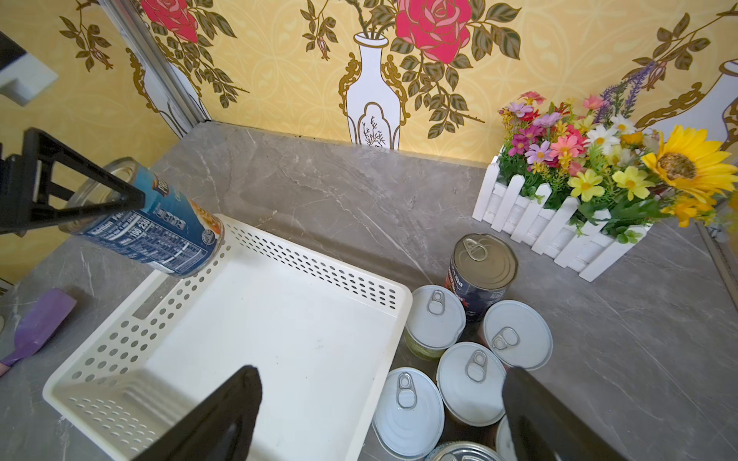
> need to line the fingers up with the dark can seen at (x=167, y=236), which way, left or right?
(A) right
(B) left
B
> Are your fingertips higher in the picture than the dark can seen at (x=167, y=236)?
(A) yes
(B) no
B
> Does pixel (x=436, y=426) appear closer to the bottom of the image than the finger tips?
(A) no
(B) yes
B
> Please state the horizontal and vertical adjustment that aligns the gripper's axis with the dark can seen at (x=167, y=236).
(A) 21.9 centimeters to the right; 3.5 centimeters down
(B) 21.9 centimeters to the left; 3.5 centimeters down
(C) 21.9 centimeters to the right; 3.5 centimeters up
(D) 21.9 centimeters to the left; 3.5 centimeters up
B
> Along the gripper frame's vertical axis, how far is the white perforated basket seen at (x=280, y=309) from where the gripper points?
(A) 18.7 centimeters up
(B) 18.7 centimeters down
B
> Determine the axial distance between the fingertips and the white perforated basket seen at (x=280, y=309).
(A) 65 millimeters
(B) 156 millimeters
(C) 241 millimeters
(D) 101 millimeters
C
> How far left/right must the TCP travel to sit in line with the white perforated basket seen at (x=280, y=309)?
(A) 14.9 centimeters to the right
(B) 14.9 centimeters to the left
B
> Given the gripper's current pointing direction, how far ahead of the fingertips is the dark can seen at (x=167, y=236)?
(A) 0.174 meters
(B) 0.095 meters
A
